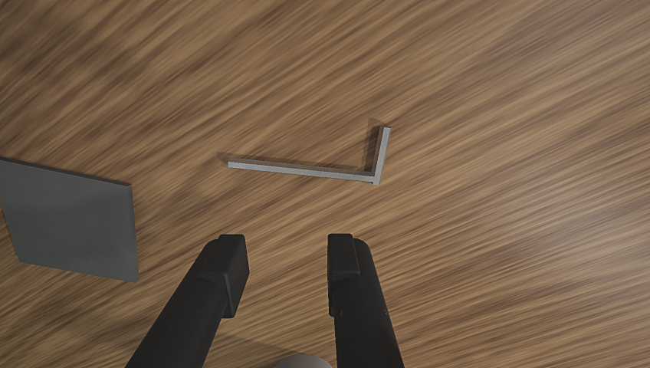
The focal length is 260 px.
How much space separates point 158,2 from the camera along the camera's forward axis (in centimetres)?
11.8

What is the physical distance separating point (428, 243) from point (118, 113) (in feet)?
0.654

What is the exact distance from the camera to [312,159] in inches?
5.82

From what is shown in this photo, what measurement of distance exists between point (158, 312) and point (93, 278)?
0.052 meters

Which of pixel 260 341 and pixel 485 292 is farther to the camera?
pixel 260 341

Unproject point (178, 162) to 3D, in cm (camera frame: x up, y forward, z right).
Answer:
(1.3, 15.0, -8.6)

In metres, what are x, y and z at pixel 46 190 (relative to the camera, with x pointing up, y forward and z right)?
(-0.004, 0.155, -0.169)

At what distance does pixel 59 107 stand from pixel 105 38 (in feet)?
0.161

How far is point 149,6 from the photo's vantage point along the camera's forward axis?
11.9cm

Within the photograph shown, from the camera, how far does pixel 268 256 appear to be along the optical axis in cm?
17.7

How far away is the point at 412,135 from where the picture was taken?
14.1 centimetres

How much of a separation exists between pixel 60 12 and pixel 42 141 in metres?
0.072

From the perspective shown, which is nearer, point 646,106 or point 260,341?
point 646,106

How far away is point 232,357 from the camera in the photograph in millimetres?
222

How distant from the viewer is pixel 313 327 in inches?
8.08

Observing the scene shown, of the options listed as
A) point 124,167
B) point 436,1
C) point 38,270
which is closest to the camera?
point 436,1

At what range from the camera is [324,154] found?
14.7cm
